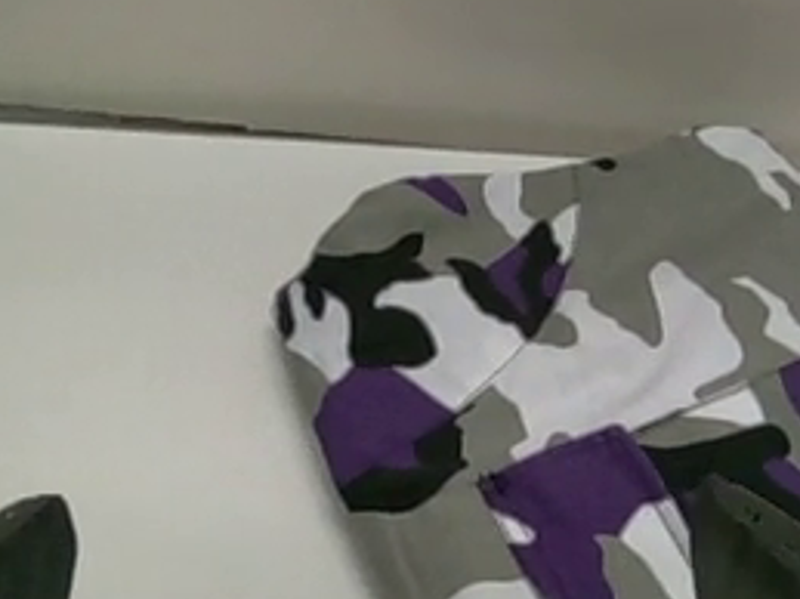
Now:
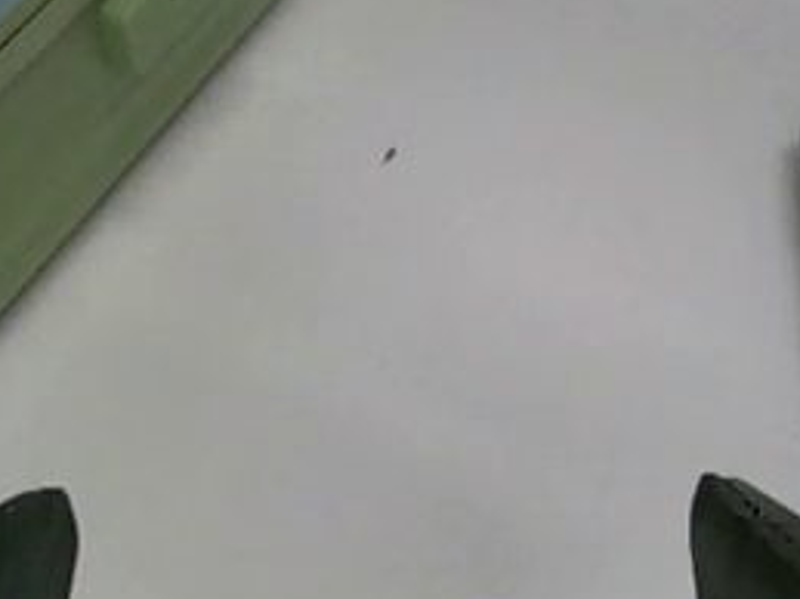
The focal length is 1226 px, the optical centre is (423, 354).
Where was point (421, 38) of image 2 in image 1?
out of view
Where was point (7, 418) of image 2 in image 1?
out of view
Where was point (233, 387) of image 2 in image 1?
out of view
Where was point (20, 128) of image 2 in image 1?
out of view
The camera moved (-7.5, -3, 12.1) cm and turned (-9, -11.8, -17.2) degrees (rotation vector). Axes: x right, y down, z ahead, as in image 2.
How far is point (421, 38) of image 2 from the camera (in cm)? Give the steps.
Same point in image 1: out of view, so can't triangulate
Depth by eye ~ 52.3 cm
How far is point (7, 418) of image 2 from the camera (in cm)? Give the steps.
Same point in image 1: out of view, so can't triangulate
Depth by eye ~ 42.9 cm
